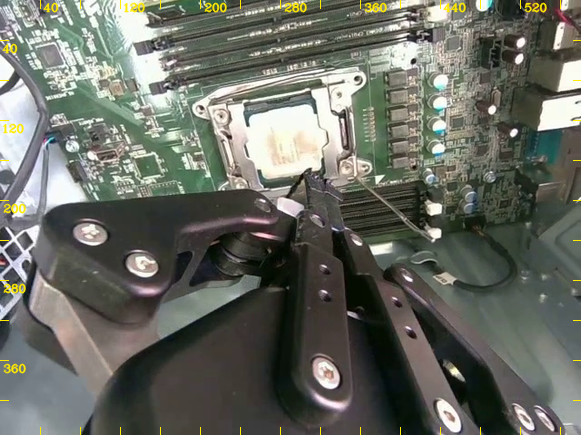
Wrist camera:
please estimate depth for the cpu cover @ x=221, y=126 From where the picture was taken, the cpu cover @ x=221, y=126 is about 21.6 cm away.
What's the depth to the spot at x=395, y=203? The distance between the lens and the spot at x=395, y=203 is 24.8 cm.
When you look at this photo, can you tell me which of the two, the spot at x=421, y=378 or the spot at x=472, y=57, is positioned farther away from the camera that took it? Out of the spot at x=421, y=378 and the spot at x=472, y=57, the one further from the camera is the spot at x=472, y=57.
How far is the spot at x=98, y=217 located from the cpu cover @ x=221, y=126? The actual distance between the spot at x=98, y=217 and the cpu cover @ x=221, y=126 is close to 15.3 cm.
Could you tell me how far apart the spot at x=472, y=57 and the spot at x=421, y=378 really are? The real-world distance between the spot at x=472, y=57 and the spot at x=421, y=378 is approximately 19.4 cm.
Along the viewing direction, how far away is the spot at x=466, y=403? From the lens, the spot at x=466, y=403 is about 8.7 cm away.
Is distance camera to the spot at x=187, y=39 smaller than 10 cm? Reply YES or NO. NO
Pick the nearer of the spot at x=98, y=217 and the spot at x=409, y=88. Of the spot at x=98, y=217 and the spot at x=409, y=88, nearest the camera position is the spot at x=98, y=217.
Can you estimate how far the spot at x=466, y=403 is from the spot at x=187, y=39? The spot at x=466, y=403 lies at a distance from the spot at x=187, y=39 of about 20.1 cm.
